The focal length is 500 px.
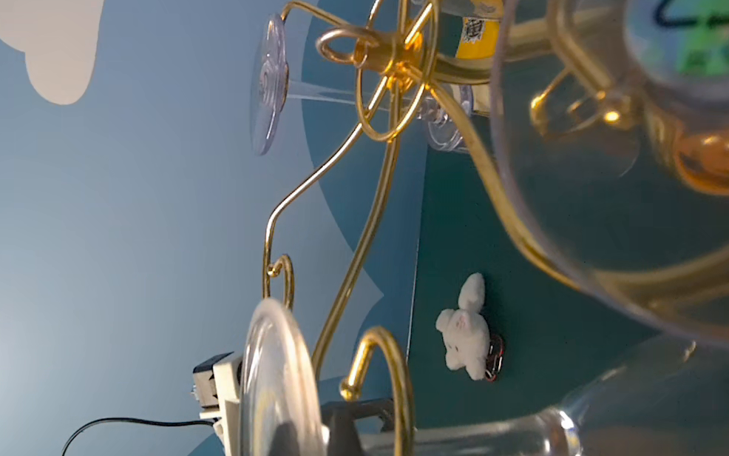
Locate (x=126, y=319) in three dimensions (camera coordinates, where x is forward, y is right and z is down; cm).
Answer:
(69.7, -34.4, 12.0)

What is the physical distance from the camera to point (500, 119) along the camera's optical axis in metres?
0.086

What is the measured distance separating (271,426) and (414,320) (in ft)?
2.210

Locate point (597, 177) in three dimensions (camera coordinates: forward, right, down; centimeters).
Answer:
(7.5, 3.2, -0.7)

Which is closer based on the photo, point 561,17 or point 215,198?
point 561,17

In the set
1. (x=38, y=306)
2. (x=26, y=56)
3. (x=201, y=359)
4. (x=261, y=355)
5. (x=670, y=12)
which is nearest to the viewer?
(x=670, y=12)

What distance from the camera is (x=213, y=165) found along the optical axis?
0.723 metres

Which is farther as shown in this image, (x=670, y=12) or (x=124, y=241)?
(x=124, y=241)

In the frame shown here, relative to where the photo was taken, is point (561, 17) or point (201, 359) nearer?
point (561, 17)

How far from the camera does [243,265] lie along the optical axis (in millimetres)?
756

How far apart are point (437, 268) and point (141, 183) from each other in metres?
0.441

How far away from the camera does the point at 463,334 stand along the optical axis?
60.7 centimetres

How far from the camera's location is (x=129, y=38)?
25.89 inches

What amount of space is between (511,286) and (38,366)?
623 millimetres

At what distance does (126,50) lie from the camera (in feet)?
2.157

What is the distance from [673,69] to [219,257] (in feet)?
2.380

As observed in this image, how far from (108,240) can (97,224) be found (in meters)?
0.027

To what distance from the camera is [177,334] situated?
2.387ft

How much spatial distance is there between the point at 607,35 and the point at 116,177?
0.716m

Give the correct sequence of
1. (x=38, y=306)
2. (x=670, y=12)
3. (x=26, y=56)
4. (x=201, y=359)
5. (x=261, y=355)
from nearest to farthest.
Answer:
(x=670, y=12) < (x=261, y=355) < (x=26, y=56) < (x=38, y=306) < (x=201, y=359)

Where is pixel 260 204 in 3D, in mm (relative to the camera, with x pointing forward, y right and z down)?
(757, -164, -37)

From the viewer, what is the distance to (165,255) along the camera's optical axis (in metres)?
0.709

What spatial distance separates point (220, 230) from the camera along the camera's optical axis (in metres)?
0.737
